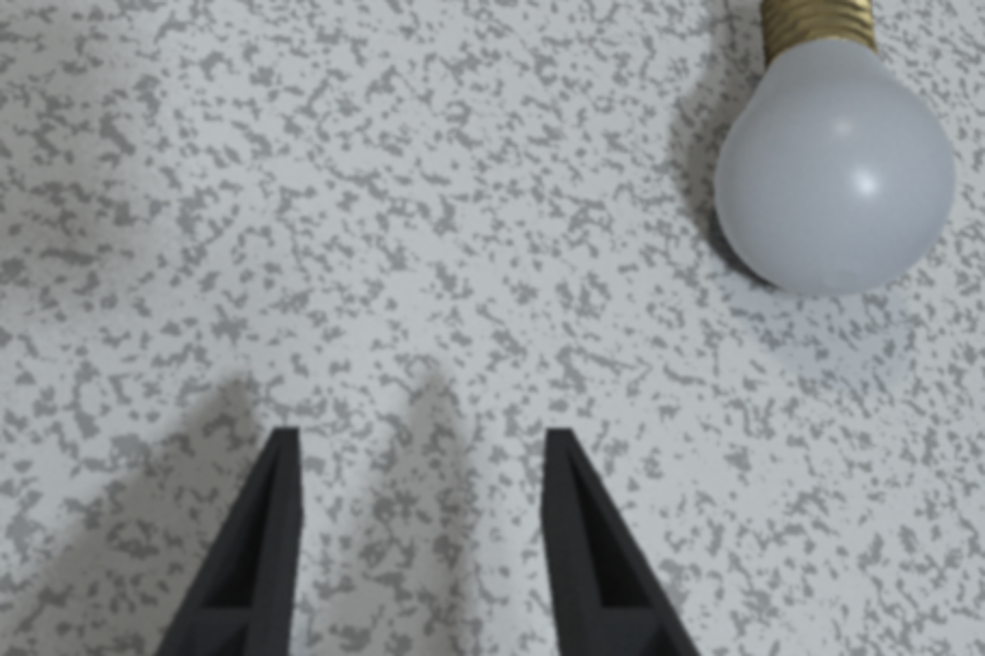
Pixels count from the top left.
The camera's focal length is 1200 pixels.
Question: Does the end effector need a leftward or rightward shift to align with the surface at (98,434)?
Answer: left

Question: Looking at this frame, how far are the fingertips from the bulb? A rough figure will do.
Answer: 8 cm

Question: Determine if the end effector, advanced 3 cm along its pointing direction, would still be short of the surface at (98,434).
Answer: no

